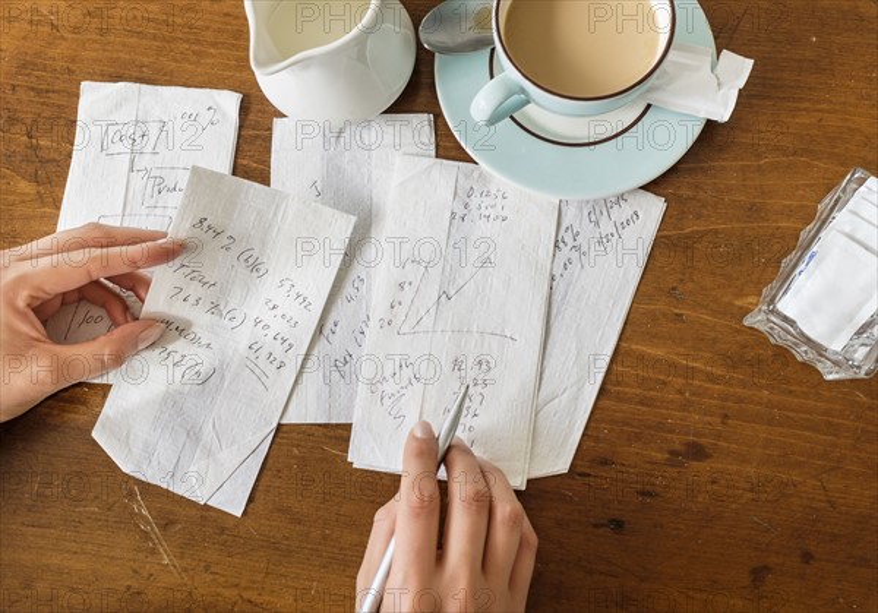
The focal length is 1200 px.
the depth at the handwritten note on napkin at (223, 337)? Round it.
Answer:
Approximately 24 inches.
The surface at (350, 362) — depth? Round it.
Answer:
24 inches.
Along the viewing direction, how far away is the surface at (777, 207)? Round it.
Answer:
I'd say 24 inches.
